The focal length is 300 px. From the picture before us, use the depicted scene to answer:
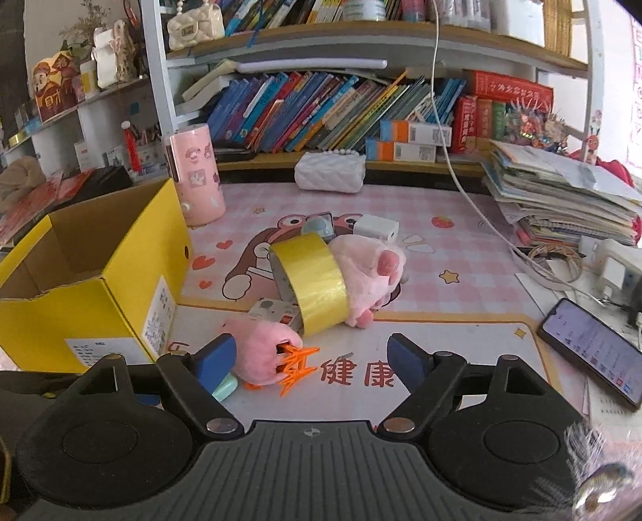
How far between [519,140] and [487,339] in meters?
0.47

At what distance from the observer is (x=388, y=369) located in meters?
0.24

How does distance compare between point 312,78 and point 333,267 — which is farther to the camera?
point 312,78

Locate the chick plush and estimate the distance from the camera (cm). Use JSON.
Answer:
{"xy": [260, 350], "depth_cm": 21.3}

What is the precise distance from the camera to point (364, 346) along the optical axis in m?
0.27

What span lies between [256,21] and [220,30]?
0.259 ft

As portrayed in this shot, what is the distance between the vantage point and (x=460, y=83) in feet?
1.62

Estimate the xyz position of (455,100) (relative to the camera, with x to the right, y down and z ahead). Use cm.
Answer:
(28.7, -33.9, 52.6)

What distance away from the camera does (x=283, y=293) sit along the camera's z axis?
12.18 inches

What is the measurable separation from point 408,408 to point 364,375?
0.19 m

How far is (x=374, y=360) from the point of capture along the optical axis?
0.25 meters

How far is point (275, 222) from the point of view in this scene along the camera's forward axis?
468mm

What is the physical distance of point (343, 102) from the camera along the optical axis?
57.7 centimetres

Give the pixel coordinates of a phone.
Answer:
(595, 354)

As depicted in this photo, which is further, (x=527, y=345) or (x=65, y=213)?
(x=65, y=213)

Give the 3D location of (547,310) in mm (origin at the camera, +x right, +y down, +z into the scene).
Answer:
(265, 56, 275)

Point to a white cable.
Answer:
(479, 212)

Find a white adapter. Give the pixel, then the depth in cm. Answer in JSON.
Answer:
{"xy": [375, 227], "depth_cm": 39.2}

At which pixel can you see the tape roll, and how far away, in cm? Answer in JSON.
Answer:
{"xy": [315, 277], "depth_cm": 24.2}

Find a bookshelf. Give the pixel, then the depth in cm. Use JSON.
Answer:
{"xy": [341, 108], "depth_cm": 58.9}

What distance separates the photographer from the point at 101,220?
35.0 cm

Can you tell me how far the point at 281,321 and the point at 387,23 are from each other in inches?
20.58

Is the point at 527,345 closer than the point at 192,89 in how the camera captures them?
Yes
